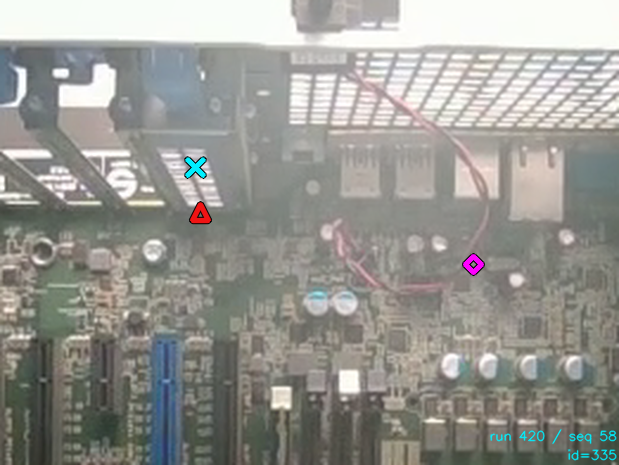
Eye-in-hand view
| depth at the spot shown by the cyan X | 251 mm |
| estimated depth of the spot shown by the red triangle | 324 mm |
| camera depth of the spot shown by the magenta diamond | 325 mm |
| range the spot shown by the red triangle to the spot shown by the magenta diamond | 95 mm |
